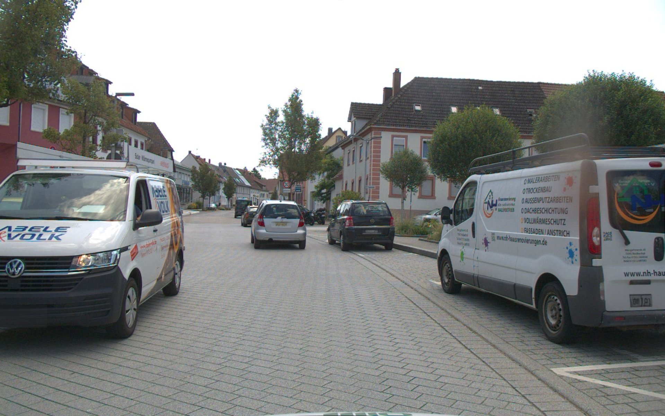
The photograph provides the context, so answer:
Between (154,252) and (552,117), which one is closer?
(154,252)

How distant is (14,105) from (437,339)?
8918 millimetres

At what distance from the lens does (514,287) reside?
7126mm

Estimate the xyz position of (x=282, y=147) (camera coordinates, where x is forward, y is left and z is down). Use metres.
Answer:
(42.62, 4.20, -4.16)

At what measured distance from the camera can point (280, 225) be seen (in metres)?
18.4

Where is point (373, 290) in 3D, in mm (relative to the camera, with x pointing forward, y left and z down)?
(9997, -627, 1460)

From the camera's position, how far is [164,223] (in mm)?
7341

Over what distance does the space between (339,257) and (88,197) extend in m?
9.14

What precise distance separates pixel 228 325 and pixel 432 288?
425cm

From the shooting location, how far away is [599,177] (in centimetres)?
557

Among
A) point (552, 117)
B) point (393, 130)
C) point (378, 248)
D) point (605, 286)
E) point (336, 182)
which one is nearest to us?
point (605, 286)

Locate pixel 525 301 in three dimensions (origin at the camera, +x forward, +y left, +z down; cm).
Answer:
(697, -235, 114)

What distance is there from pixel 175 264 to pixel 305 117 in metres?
37.5

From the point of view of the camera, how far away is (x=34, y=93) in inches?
414

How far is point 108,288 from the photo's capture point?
20.2 ft

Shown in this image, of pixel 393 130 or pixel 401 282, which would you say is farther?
pixel 393 130

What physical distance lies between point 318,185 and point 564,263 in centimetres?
5546

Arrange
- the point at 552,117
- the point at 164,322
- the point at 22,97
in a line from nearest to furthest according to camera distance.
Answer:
the point at 164,322 → the point at 22,97 → the point at 552,117

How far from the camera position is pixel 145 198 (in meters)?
7.46

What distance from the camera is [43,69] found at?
10.6 m

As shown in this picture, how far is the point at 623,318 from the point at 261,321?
420 centimetres

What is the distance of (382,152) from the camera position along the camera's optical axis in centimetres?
4231

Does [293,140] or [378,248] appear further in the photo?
[293,140]
